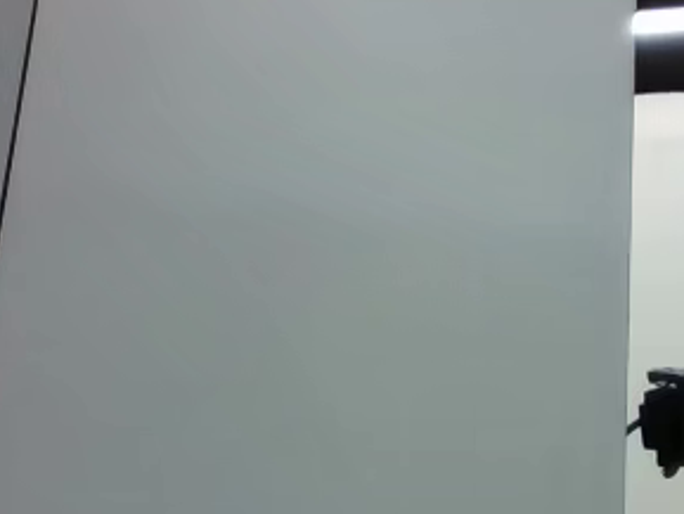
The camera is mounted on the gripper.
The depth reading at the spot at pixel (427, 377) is eighty-six centimetres.
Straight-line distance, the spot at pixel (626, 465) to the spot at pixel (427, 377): thirteen centimetres.
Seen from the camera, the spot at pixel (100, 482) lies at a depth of eighty-five centimetres.
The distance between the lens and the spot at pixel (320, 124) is ninety-three centimetres.
